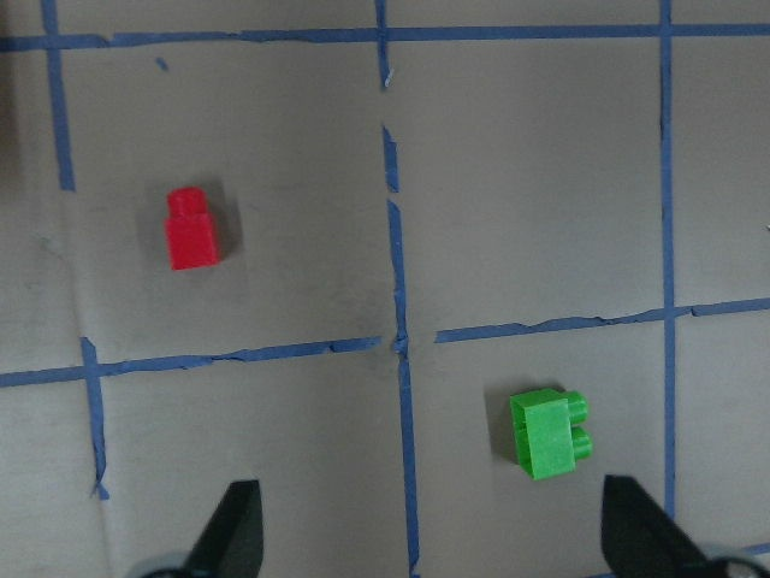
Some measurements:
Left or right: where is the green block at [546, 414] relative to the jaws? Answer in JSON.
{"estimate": "right"}
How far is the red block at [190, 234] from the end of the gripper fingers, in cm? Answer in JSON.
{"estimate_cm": 29.1}
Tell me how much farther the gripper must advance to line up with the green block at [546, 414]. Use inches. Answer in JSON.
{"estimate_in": 11.0}
